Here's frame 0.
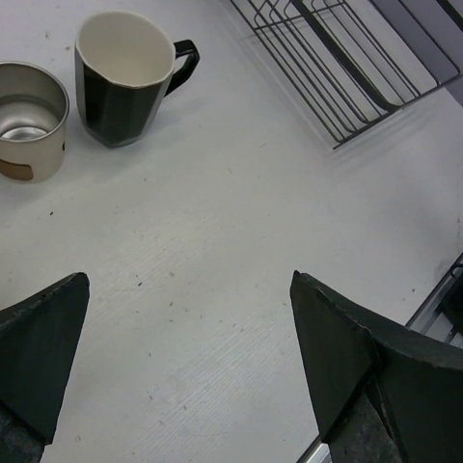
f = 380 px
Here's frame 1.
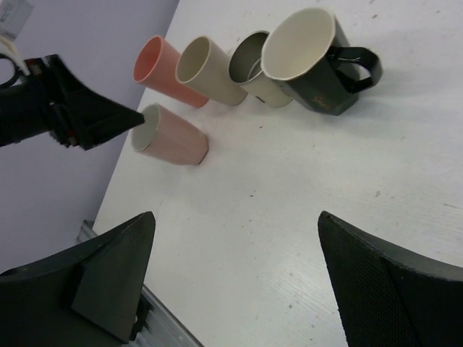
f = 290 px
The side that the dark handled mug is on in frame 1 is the right.
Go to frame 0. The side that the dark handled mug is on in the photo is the left.
